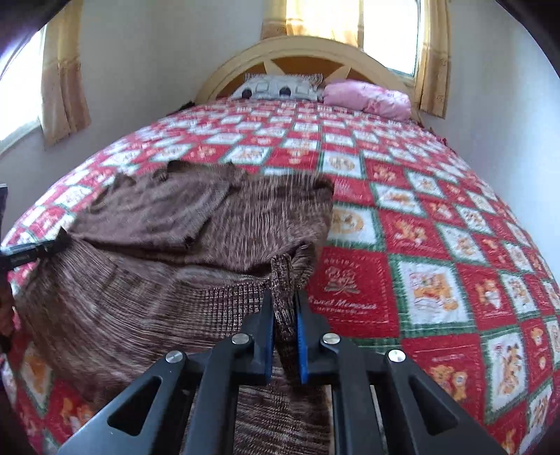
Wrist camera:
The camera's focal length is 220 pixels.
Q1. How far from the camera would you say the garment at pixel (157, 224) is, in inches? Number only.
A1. 8.7

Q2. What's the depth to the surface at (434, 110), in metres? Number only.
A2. 1.138

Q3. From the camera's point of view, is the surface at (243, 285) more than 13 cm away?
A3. yes

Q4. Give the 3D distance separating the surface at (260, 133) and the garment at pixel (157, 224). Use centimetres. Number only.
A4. 41.6

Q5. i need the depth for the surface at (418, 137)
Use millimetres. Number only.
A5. 741

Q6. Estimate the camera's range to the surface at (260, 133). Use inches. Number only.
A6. 20.7

